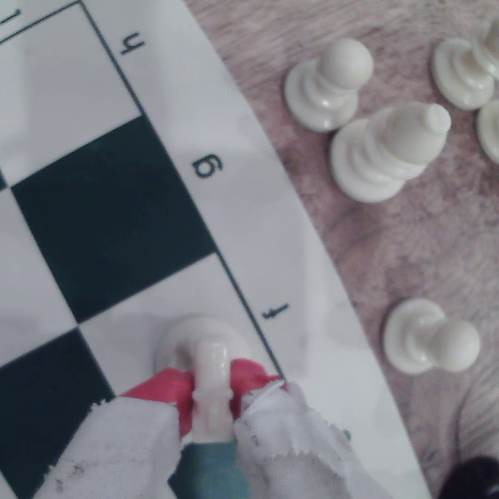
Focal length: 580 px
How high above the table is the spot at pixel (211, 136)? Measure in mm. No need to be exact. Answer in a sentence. Its height is 0 mm.
